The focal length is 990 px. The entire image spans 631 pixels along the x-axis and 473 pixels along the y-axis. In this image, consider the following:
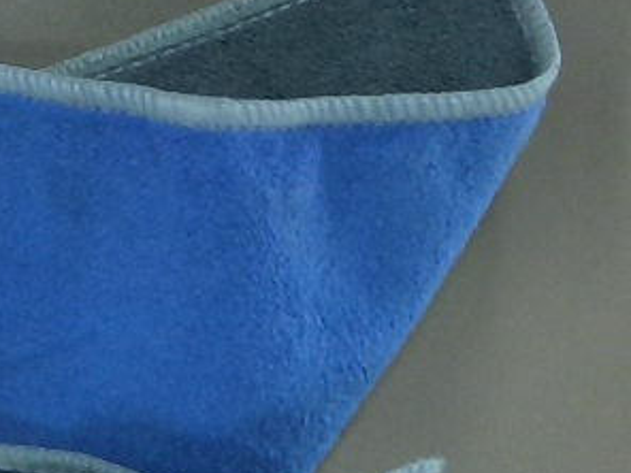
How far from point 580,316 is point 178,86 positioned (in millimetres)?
110

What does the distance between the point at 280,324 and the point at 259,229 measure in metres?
0.021

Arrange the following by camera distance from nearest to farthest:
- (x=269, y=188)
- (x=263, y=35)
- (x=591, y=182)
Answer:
(x=269, y=188)
(x=263, y=35)
(x=591, y=182)

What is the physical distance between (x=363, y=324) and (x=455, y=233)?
0.027 metres

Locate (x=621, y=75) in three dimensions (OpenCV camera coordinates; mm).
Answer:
(72, -39, 243)

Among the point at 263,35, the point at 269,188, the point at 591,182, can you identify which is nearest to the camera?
the point at 269,188

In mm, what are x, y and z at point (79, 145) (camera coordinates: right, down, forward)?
(-49, -19, 202)

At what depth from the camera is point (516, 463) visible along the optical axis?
0.249 m

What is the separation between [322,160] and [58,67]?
6.6 cm

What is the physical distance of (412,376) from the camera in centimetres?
24.2

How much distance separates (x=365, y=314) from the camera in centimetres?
21.5

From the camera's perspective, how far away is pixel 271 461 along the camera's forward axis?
0.717ft

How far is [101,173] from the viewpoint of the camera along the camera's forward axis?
7.99 inches

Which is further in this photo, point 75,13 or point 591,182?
point 591,182

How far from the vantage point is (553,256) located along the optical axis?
0.245 meters

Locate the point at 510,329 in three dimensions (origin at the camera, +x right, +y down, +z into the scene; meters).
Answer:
(0.045, 0.021, 0.245)

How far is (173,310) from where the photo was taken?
0.210 m

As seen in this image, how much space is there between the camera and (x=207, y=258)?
206mm

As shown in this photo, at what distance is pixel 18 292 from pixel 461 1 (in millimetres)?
120

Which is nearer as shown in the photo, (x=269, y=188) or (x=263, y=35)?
(x=269, y=188)

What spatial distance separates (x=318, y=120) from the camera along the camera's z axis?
0.641 feet

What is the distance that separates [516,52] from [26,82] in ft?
0.358

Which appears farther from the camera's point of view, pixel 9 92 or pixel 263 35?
pixel 263 35
